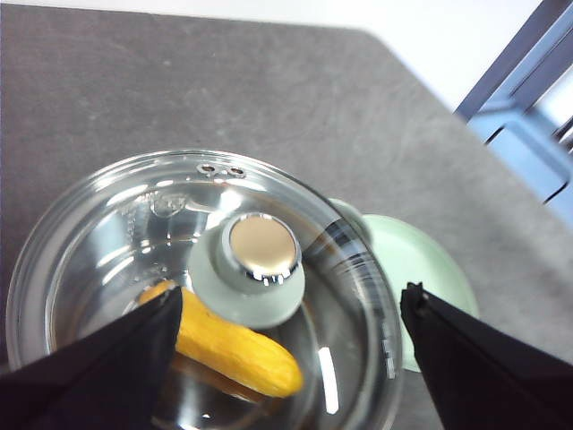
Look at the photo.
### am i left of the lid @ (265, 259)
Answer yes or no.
No

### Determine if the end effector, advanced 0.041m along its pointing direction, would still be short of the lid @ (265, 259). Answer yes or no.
Yes

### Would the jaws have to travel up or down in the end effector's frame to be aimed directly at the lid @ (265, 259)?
Down

